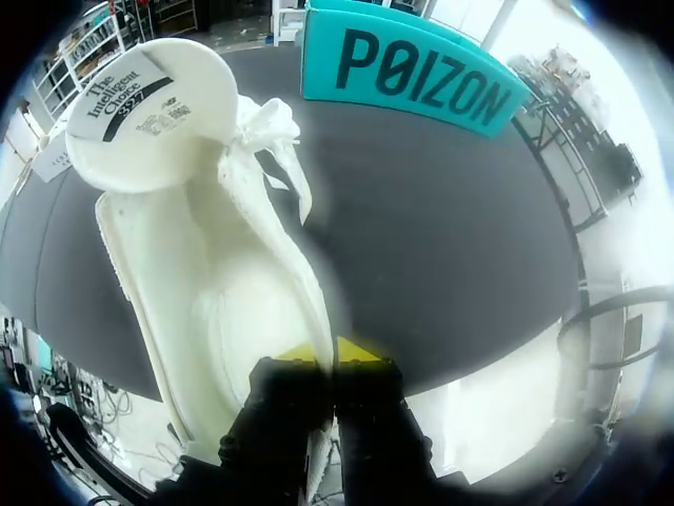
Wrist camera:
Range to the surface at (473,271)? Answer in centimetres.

Depth: 22.8 centimetres.

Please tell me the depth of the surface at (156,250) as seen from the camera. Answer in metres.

About 0.165 metres.

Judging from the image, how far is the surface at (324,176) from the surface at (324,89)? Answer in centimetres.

Roughly 16.2 centimetres in a straight line.

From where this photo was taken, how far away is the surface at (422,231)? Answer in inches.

Estimated at 9.2 inches.

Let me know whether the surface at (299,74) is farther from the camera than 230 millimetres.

yes

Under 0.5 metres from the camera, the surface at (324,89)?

yes

